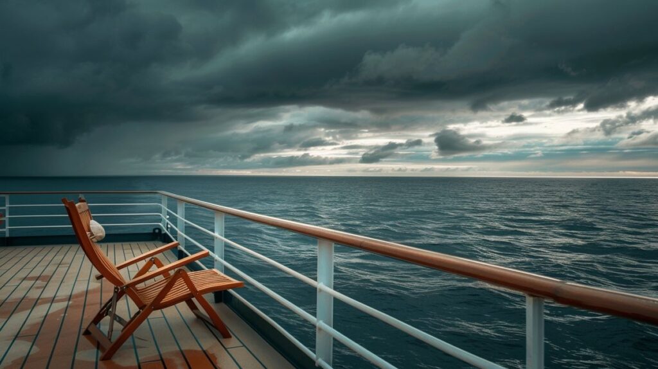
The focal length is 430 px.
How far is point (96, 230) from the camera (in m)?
3.158
